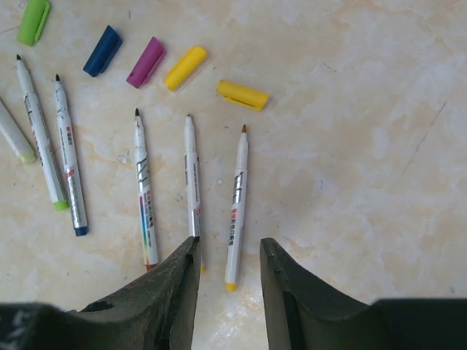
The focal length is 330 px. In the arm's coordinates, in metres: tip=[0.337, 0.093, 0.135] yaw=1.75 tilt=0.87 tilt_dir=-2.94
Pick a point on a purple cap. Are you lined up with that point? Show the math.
Purple cap: pixel (153, 54)
Going straight down, the gripper lands at: (237, 222)
Error right in the image ≈ -0.067 m
Error up in the image ≈ 0.134 m
Image right, in the arm's axes = (cos(yaw), sin(yaw)) = (cos(1.75), sin(1.75)) = (-0.178, 0.984)
Image up, in the arm's axes = (-sin(yaw), cos(yaw)) = (-0.984, -0.178)
Move = error right × image right + error up × image up = -0.067 × (-0.178, 0.984) + 0.134 × (-0.984, -0.178) = (-0.120, -0.090) m
New position = tip + move = (0.337, 0.093) + (-0.120, -0.090) = (0.217, 0.003) m
Distance to move = √((-0.120)² + (-0.090)²) = 0.150 m
Lined up (within 0.02 m)? 0.150 ≥ 0.02, so no
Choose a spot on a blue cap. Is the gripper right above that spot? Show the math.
Blue cap: pixel (109, 42)
Going straight down, the gripper lands at: (237, 222)
Error right in the image ≈ -0.103 m
Error up in the image ≈ 0.144 m
Image right, in the arm's axes = (cos(yaw), sin(yaw)) = (cos(1.75), sin(1.75)) = (-0.178, 0.984)
Image up, in the arm's axes = (-sin(yaw), cos(yaw)) = (-0.984, -0.178)
Move = error right × image right + error up × image up = -0.103 × (-0.178, 0.984) + 0.144 × (-0.984, -0.178) = (-0.123, -0.127) m
New position = tip + move = (0.337, 0.093) + (-0.123, -0.127) = (0.214, -0.034) m
Distance to move = √((-0.123)² + (-0.127)²) = 0.177 m
Lined up (within 0.02 m)? 0.177 ≥ 0.02, so no
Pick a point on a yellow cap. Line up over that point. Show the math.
Yellow cap: pixel (253, 99)
Going straight down, the gripper lands at: (237, 222)
Error right in the image ≈ 0.012 m
Error up in the image ≈ 0.096 m
Image right, in the arm's axes = (cos(yaw), sin(yaw)) = (cos(1.75), sin(1.75)) = (-0.178, 0.984)
Image up, in the arm's axes = (-sin(yaw), cos(yaw)) = (-0.984, -0.178)
Move = error right × image right + error up × image up = 0.012 × (-0.178, 0.984) + 0.096 × (-0.984, -0.178) = (-0.097, -0.005) m
New position = tip + move = (0.337, 0.093) + (-0.097, -0.005) = (0.240, 0.088) m
Distance to move = √((-0.097)² + (-0.005)²) = 0.097 m
Lined up before the move (within 0.02 m)? 0.097 ≥ 0.02, so no
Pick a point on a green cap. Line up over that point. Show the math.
Green cap: pixel (36, 13)
Going straight down, the gripper lands at: (237, 222)
Error right in the image ≈ -0.165 m
Error up in the image ≈ 0.168 m
Image right, in the arm's axes = (cos(yaw), sin(yaw)) = (cos(1.75), sin(1.75)) = (-0.178, 0.984)
Image up, in the arm's axes = (-sin(yaw), cos(yaw)) = (-0.984, -0.178)
Move = error right × image right + error up × image up = -0.165 × (-0.178, 0.984) + 0.168 × (-0.984, -0.178) = (-0.136, -0.192) m
New position = tip + move = (0.337, 0.093) + (-0.136, -0.192) = (0.201, -0.099) m
Distance to move = √((-0.136)² + (-0.192)²) = 0.235 m
Lined up before the move (within 0.02 m)? 0.235 ≥ 0.02, so no
